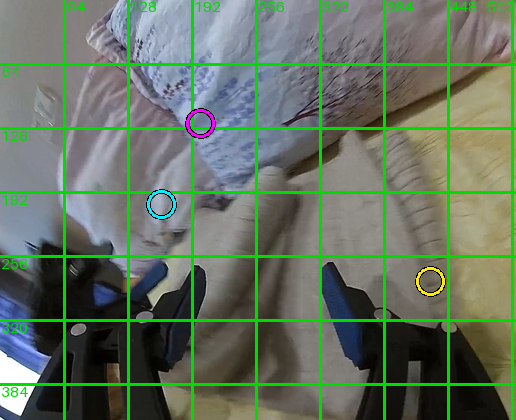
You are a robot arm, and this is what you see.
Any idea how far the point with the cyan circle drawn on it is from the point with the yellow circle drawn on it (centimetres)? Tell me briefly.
About 37.7 cm, straight-line.
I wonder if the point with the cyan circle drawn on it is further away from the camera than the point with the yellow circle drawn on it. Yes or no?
Yes
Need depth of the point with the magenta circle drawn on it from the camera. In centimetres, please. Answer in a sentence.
Its depth is about 25.8 cm.
